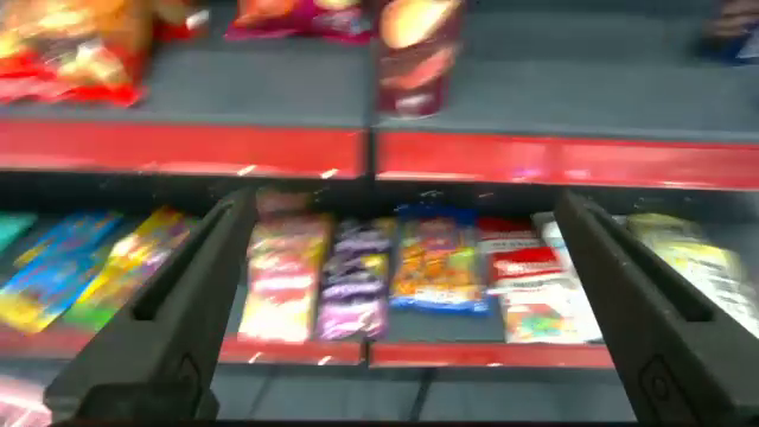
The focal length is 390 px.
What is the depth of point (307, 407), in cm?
92.5
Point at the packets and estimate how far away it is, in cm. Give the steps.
Pixel: (355, 279)
Edge pixels: (322, 277), (387, 281)
Apparent span = sqrt((387 - 322)**2 + (281 - 277)**2) = 65 px
Real span ~ 11.7 cm
Depth = focal length * real span / apparent span = 390 * 11.7 / 65 = 70.2 cm
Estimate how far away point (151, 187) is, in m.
0.765
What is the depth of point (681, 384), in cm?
7.4
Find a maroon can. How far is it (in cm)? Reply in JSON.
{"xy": [418, 53], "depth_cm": 29.6}
